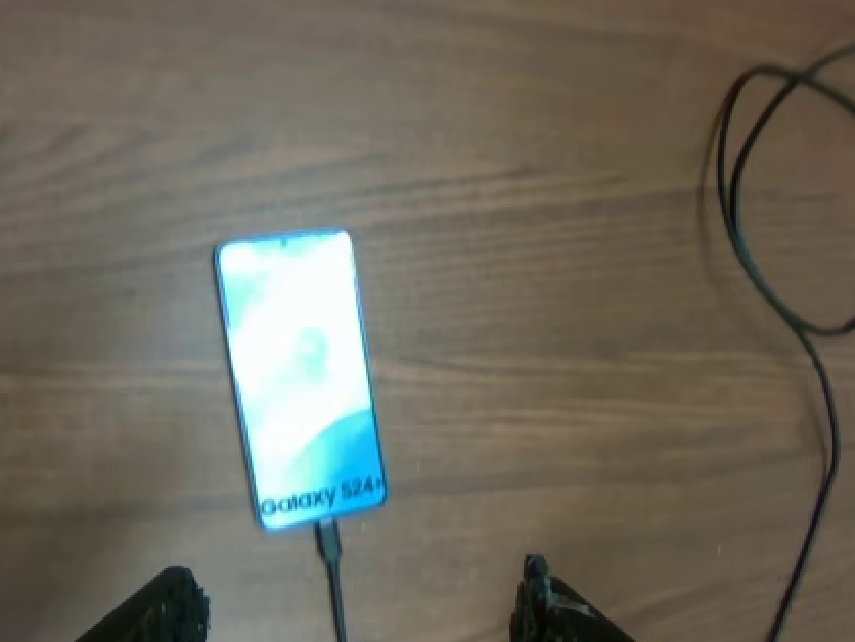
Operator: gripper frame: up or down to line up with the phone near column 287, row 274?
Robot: Down
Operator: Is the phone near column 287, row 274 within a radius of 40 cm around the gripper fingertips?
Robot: Yes
